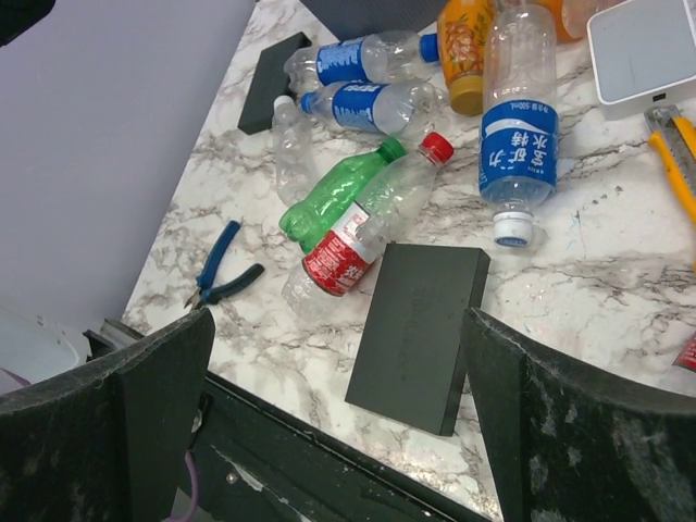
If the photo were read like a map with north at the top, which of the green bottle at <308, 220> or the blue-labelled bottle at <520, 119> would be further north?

The blue-labelled bottle

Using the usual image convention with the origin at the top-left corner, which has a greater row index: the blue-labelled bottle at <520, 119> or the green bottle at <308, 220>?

The green bottle

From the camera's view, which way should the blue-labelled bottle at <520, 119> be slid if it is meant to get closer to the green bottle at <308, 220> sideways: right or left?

Left

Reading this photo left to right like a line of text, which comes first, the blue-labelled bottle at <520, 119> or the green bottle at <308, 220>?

The green bottle

